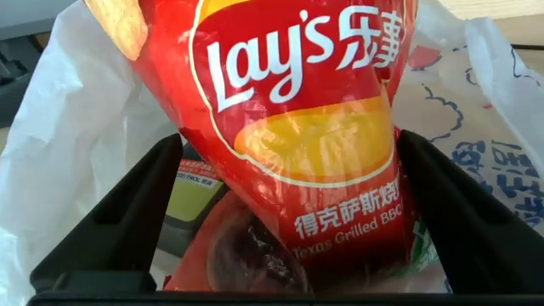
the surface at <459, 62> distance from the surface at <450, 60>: 8 mm.
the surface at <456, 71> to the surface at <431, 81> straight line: 21 mm.
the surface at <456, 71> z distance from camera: 226 mm.
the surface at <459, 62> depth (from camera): 221 mm.
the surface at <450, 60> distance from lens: 228 mm.
